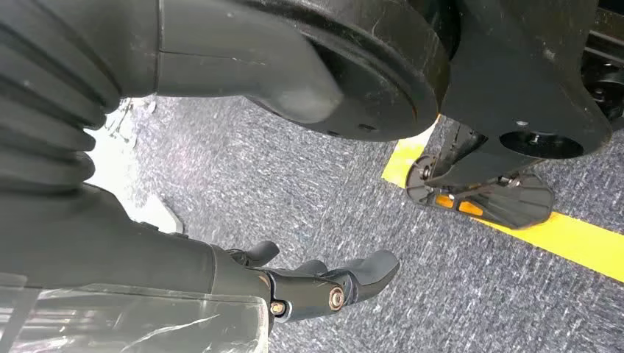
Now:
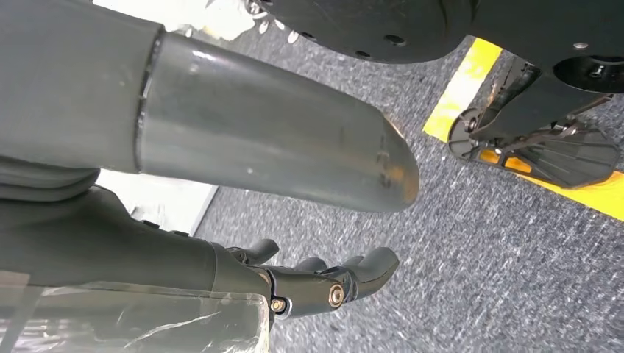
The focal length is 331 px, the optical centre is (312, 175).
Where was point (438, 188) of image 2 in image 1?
[400, 233]
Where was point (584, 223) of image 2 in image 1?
[534, 262]
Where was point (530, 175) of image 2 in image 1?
[481, 218]
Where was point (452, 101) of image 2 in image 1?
[407, 150]
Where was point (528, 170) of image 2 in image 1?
[480, 213]
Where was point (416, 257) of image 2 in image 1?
[384, 303]
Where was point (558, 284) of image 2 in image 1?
[518, 324]
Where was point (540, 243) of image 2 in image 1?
[498, 283]
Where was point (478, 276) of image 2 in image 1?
[445, 319]
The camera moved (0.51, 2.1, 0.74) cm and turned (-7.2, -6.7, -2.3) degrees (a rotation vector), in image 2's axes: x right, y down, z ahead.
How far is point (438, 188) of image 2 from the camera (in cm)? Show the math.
In image 1: (400, 233)
Lens distortion: small
Without the rotation = (400, 233) rotated by (7.2, 6.7, 2.3) degrees = (440, 197)
Shift in y = 197 − 188 = 9 px, too small to triangulate
Depth by eye ≈ 77.8 cm
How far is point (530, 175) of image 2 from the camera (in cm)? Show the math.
In image 1: (481, 218)
Lens distortion: small
Without the rotation = (481, 218) rotated by (7.2, 6.7, 2.3) degrees = (530, 186)
Shift in y = 186 − 175 = 11 px
Pixels from centre = 186 − 175 = 11 px
Depth = (focal length × move down − pixels from centre × move ahead) / shift = (331 × 2.1 − 11 × 0.74) / 11 = (695.1 − 8.14) / 11 = 686.96 / 11 = 62.5 cm
